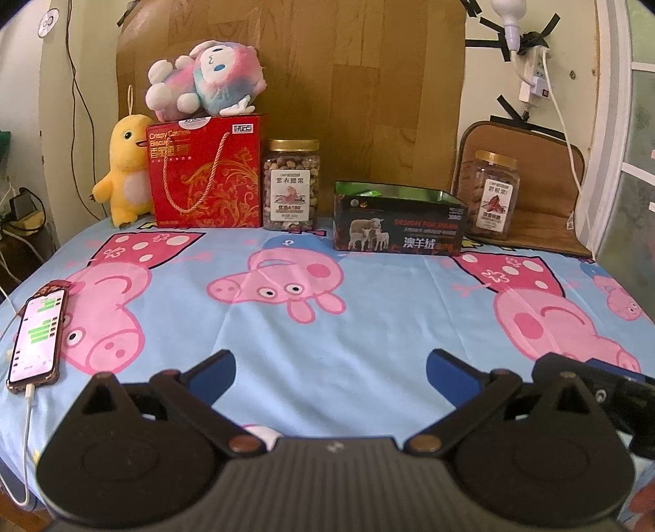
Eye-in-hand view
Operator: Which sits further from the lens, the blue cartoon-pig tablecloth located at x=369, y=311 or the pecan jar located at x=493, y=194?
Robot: the pecan jar
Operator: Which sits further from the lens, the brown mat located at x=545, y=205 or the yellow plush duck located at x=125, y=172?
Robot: the brown mat
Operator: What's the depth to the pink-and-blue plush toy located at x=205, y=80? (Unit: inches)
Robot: 15.1 in
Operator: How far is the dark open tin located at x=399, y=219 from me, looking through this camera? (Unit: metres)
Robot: 0.423 m
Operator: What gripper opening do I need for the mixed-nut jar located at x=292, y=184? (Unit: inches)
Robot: 3.5 in
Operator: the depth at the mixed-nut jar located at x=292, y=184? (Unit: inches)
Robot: 18.3 in
